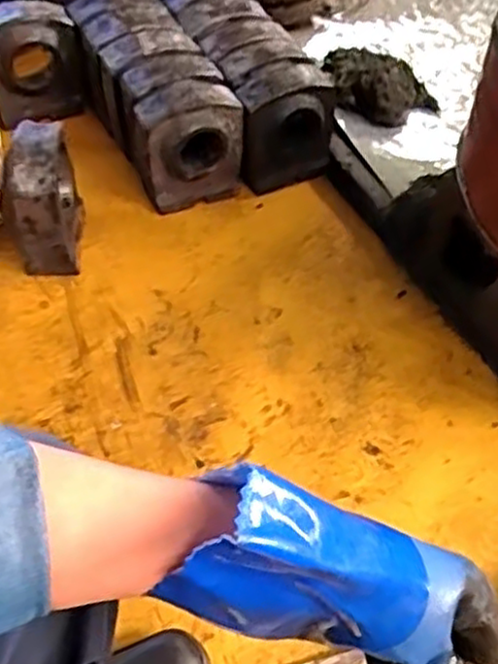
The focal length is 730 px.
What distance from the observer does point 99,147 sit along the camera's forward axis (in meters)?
1.294

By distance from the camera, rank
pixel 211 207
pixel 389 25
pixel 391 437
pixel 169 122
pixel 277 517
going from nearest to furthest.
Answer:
pixel 277 517, pixel 391 437, pixel 169 122, pixel 211 207, pixel 389 25

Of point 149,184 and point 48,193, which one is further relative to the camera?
point 149,184

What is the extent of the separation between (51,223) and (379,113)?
23.09 inches

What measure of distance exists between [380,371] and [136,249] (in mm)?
421

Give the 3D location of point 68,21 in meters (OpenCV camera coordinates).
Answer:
(-0.289, -0.502, 1.286)

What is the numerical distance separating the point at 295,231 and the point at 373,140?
9.48 inches

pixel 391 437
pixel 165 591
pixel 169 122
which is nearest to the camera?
pixel 165 591

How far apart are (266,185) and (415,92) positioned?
0.342m

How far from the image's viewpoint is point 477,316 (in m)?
0.987

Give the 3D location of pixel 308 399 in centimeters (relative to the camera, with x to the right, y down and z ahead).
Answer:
(8.0, 9.1, 97.0)

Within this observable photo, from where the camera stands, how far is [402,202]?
3.737ft

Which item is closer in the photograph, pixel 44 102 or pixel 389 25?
pixel 44 102

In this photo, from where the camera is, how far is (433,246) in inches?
41.01

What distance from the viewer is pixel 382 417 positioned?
0.949m

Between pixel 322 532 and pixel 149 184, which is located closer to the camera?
pixel 322 532

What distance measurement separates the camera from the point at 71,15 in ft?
4.110

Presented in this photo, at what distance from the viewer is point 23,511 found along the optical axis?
31.5 centimetres

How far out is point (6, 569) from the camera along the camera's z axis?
1.022ft

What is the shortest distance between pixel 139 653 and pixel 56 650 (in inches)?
14.21

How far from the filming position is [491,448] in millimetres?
922

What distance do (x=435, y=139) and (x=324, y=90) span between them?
0.260 m

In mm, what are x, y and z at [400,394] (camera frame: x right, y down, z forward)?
(205, 85, 971)
